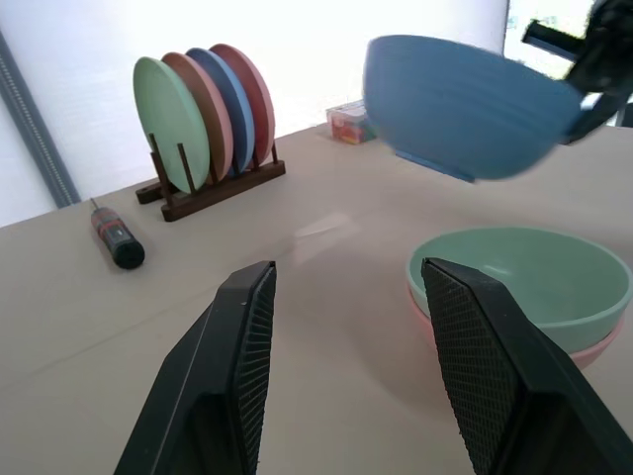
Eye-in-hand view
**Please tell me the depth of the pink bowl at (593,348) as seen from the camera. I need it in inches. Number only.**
8.3

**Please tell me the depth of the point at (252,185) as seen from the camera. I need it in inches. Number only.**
24.8

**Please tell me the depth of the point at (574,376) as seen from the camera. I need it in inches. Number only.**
2.4

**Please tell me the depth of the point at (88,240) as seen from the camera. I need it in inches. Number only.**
21.1

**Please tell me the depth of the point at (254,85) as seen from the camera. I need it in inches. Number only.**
21.8

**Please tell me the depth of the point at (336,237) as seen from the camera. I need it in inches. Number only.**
18.0

